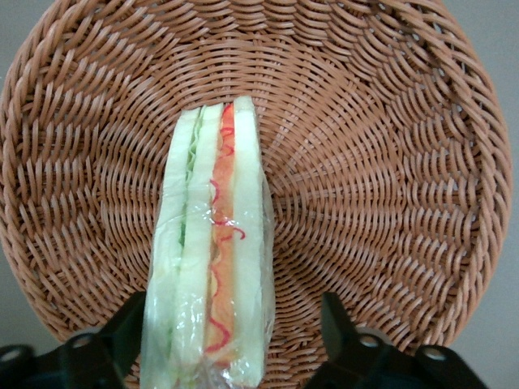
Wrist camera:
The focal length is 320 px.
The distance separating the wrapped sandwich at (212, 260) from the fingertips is 4.1 centimetres.
